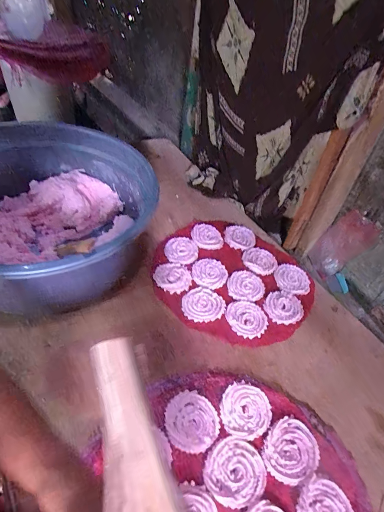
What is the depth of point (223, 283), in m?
0.677
